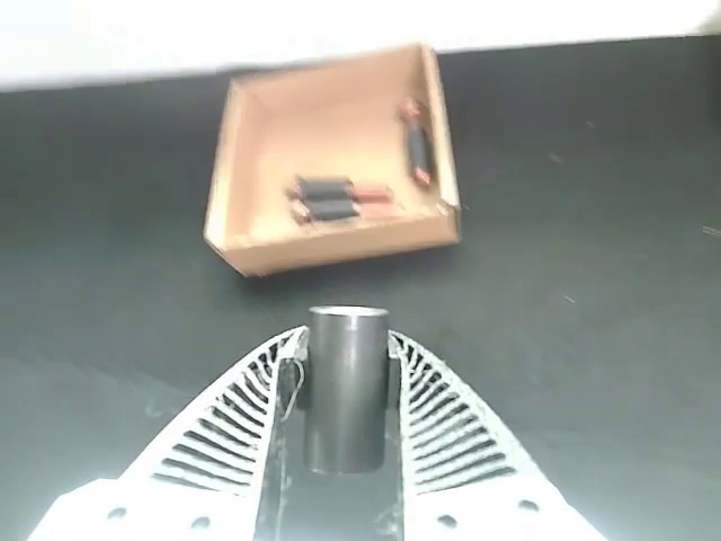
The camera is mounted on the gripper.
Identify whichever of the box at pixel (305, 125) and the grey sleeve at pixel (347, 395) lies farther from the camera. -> My answer is the box.
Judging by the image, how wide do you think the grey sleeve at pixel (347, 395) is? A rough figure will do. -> I'd estimate 2 centimeters.
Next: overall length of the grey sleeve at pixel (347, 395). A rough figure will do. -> Best guess, 4 centimeters.
